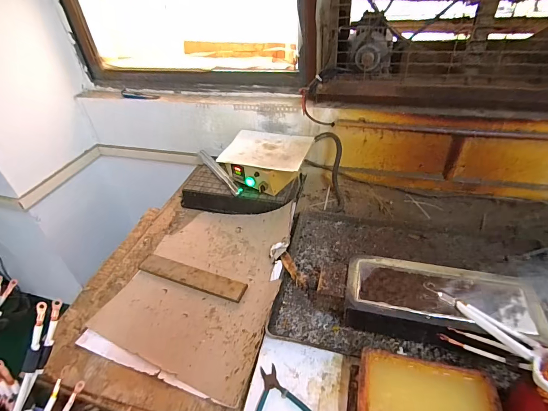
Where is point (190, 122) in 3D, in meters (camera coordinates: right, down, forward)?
(-0.309, -0.309, 1.165)

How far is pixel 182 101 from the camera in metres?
1.123

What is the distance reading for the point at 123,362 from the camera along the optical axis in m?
0.653

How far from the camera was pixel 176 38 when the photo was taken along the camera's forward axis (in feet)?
3.529

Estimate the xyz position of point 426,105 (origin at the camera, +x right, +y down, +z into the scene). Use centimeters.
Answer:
(43.3, -28.3, 89.6)

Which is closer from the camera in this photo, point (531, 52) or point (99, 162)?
point (531, 52)

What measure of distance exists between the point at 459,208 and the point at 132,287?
954 millimetres

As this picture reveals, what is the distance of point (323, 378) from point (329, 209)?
0.506 meters

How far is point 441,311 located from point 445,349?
0.303 ft

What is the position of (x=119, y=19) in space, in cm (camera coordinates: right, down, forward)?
(-52.8, -63.6, 107.9)

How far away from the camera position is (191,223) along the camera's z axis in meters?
0.986

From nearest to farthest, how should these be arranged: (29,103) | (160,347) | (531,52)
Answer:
(160,347)
(531,52)
(29,103)

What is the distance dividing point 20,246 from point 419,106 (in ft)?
5.304

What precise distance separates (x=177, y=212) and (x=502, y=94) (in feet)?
3.253

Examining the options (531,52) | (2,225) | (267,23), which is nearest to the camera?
(531,52)

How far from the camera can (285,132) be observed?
3.519 feet

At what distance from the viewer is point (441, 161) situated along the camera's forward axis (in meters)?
0.976

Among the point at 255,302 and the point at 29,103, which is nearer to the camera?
the point at 255,302

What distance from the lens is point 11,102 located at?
1.041 meters

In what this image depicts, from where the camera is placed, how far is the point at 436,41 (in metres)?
0.836

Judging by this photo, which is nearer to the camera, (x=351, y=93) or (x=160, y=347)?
(x=160, y=347)

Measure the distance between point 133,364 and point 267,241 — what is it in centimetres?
41.4

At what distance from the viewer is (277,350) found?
619 mm
